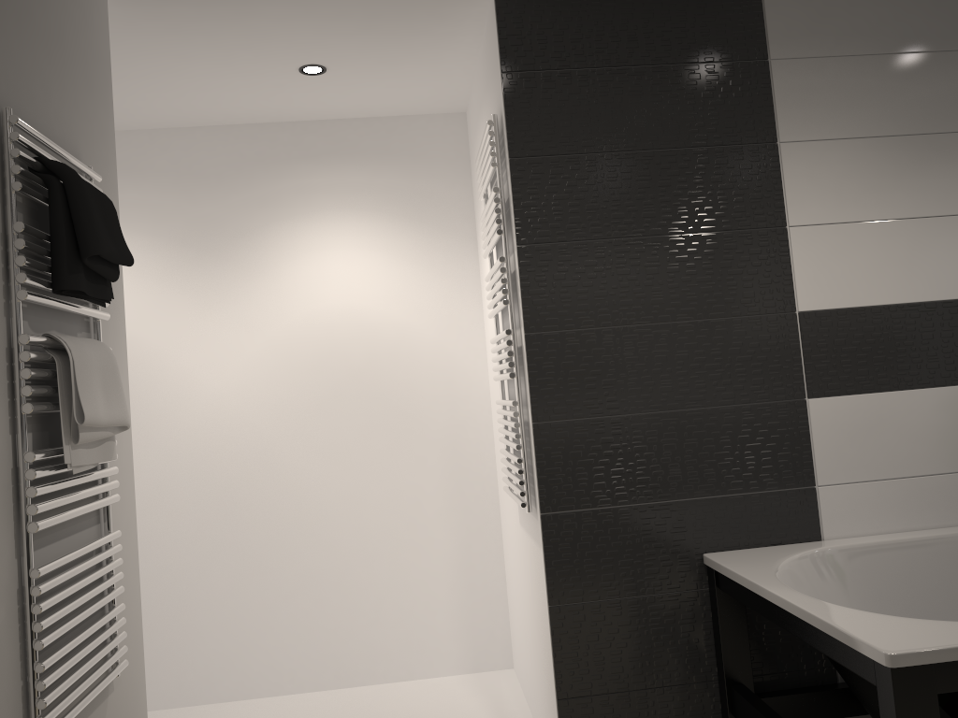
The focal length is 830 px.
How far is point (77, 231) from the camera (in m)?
1.855
